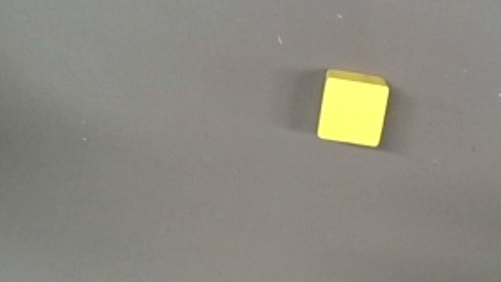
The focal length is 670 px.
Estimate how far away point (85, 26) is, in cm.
57.1
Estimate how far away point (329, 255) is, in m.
0.612
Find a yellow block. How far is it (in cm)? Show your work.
Position in the image: (356, 97)
Opposite edges: (348, 143), (359, 75)
Size in pixels = sqrt((359 - 348)**2 + (143 - 75)**2) = 69 px
Actual size ~ 5.5 cm
Depth = focal length * actual size / size in pixels = 670 * 5.5 / 69 = 53.4 cm
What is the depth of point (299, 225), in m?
0.606
